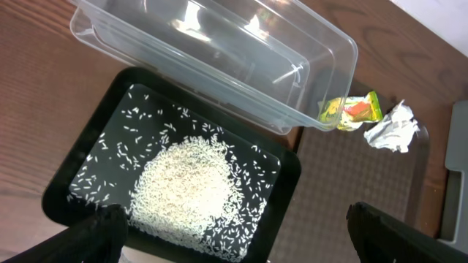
the black tray located at (67, 212) left or right of hand: left
distance from camera to the black tray located at (67, 212): 10 inches
